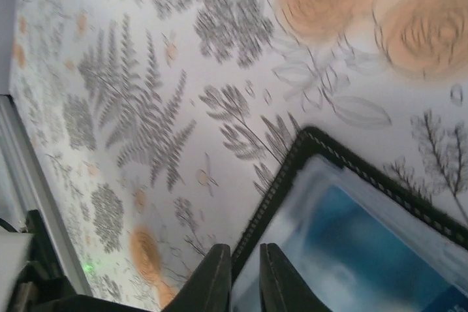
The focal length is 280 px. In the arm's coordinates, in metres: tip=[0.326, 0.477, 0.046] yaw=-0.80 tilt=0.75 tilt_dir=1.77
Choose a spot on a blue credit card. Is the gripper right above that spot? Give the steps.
Blue credit card: at (450, 299)
Where the gripper would land: (286, 237)
Offset right in the picture ≈ 0.055 m
Offset up in the picture ≈ -0.004 m
Picture right, in the arm's axes = (cos(yaw), sin(yaw)) = (cos(-0.80), sin(-0.80)) = (0.697, -0.717)
Picture up, in the arm's axes = (-sin(yaw), cos(yaw)) = (0.717, 0.697)
Move = offset right × picture right + offset up × picture up = 0.055 × (0.697, -0.717) + (-0.004) × (0.717, 0.697) = (0.035, -0.042) m
New position = tip + move = (0.326, 0.477) + (0.035, -0.042) = (0.361, 0.435) m
Distance to move = √(0.035² + (-0.042)²) = 0.055 m
Lined up (within 0.02 m)? 0.055 ≥ 0.02, so no
